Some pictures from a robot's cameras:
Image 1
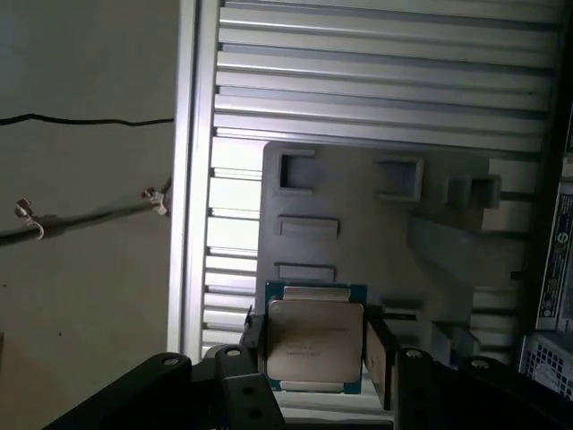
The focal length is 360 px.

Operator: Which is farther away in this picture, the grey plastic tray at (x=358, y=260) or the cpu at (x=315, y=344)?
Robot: the grey plastic tray
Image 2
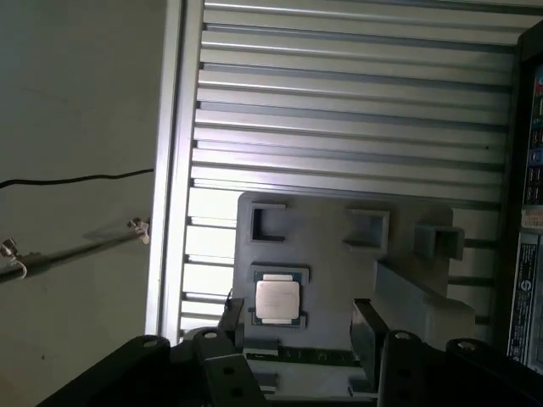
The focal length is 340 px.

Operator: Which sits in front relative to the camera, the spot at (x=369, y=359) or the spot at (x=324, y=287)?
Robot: the spot at (x=369, y=359)
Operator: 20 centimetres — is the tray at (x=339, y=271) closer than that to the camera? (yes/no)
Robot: no
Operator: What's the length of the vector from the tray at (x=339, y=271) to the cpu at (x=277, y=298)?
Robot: about 6.8 centimetres
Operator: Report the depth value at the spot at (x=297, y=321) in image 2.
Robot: about 33.1 centimetres
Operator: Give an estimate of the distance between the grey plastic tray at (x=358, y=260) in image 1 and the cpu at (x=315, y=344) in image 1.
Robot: about 20.1 centimetres
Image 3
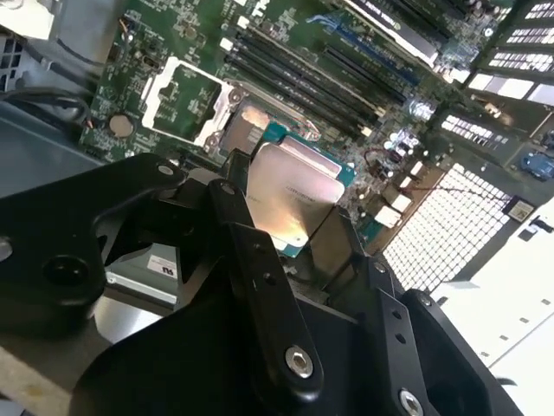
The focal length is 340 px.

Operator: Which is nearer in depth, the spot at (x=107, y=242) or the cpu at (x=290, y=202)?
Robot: the spot at (x=107, y=242)
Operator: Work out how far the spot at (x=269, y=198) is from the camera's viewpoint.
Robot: about 14.4 centimetres
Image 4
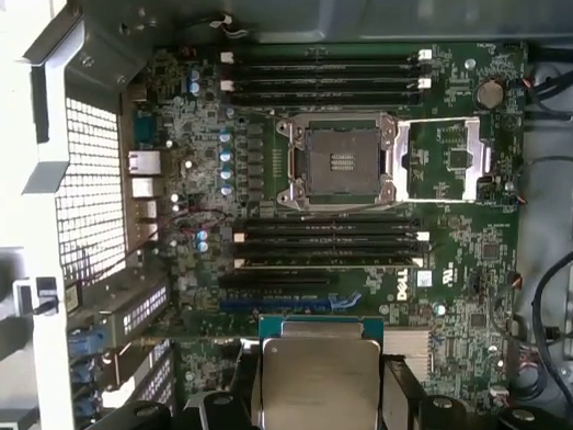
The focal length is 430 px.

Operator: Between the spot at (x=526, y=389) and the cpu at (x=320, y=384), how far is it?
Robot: about 29.8 centimetres
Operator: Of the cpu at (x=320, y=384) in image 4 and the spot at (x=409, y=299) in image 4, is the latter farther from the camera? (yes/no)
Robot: yes
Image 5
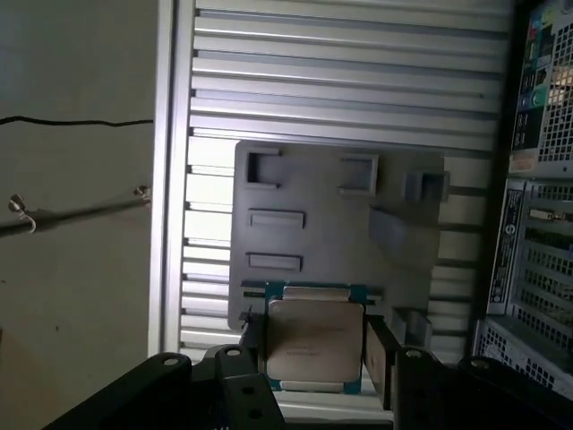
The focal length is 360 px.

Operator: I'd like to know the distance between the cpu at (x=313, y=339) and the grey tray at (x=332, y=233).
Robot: about 22.4 centimetres
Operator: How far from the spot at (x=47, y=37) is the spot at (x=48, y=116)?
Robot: about 25.9 centimetres
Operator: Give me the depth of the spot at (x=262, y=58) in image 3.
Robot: about 29.2 centimetres
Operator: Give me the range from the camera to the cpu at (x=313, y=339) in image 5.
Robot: about 15.9 centimetres
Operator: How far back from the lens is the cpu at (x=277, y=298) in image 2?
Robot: about 32.6 centimetres
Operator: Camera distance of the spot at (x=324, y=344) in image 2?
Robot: about 34.2 centimetres
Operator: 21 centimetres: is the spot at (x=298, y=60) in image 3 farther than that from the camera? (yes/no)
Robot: yes
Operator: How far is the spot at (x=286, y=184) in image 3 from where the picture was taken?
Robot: about 14.2 centimetres
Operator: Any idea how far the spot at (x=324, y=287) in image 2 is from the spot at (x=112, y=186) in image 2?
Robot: about 105.2 centimetres
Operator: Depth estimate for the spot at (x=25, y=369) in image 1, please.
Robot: about 129.6 centimetres
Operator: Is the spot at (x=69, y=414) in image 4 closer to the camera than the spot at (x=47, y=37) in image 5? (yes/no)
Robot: yes
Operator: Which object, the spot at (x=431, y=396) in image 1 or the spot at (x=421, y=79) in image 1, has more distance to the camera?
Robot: the spot at (x=421, y=79) in image 1
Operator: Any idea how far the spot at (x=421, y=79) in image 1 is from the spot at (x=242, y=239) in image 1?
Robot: about 23.1 centimetres
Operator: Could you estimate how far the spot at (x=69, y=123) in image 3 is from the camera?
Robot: about 32.5 centimetres
